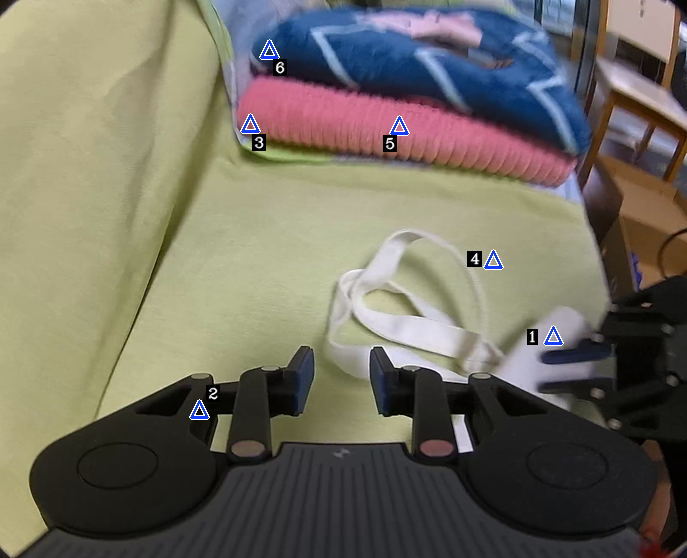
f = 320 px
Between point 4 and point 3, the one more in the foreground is point 4.
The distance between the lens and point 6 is 0.356 m.
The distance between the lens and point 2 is 0.073 m.
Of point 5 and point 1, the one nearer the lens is point 1.
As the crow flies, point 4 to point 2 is 0.323 m.
